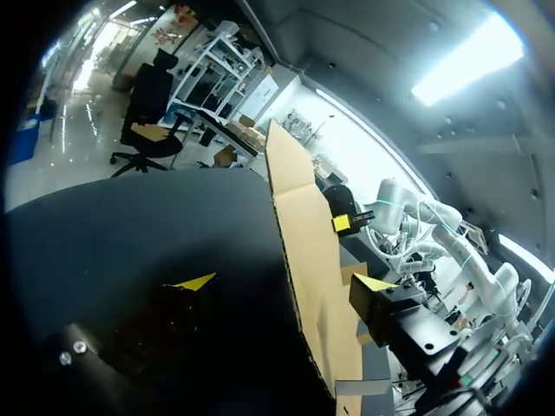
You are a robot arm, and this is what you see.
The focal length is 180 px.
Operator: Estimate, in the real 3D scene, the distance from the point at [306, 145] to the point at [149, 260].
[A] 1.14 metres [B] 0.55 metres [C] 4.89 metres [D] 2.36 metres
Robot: C
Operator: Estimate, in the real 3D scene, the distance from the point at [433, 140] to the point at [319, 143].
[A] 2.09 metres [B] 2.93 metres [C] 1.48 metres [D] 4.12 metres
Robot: B
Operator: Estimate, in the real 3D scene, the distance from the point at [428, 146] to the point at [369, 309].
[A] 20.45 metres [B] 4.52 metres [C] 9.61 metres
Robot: B
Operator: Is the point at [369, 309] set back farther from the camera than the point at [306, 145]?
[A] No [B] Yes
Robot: A
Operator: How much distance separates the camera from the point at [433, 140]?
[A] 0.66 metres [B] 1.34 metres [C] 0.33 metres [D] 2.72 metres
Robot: D
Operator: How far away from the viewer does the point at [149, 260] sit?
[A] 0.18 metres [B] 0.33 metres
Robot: A
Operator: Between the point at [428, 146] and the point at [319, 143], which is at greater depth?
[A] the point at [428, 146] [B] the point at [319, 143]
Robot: B
